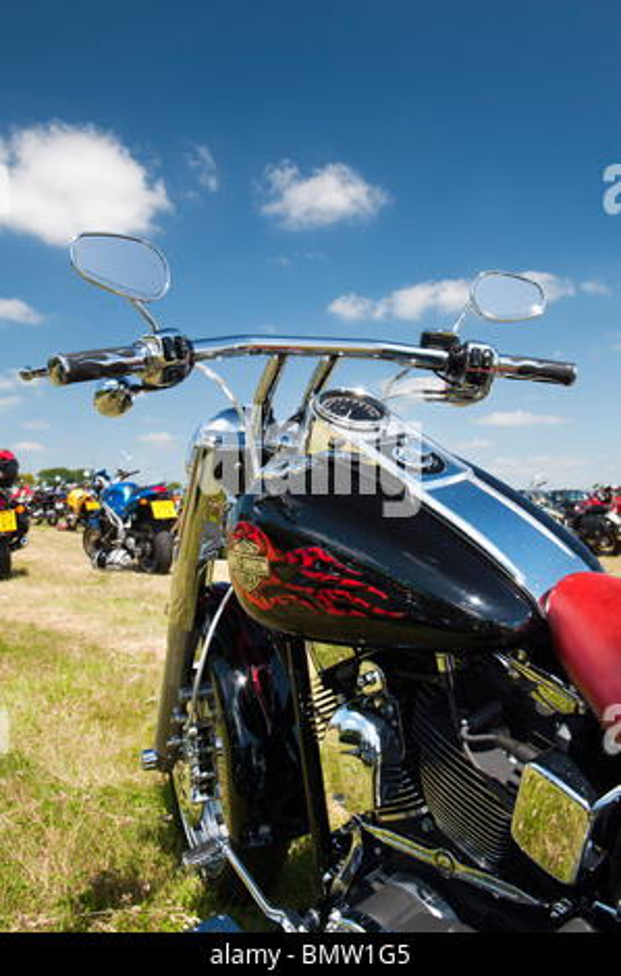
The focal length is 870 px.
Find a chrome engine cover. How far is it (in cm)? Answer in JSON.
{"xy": [360, 758], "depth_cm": 112.2}
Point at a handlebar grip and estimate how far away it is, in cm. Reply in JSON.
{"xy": [96, 364], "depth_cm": 121.4}
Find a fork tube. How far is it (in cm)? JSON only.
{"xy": [187, 592], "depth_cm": 167.6}
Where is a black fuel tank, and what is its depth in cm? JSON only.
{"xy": [395, 557], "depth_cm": 109.5}
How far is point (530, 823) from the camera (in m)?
0.955
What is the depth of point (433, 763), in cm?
110.8
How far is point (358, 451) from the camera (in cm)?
119.3
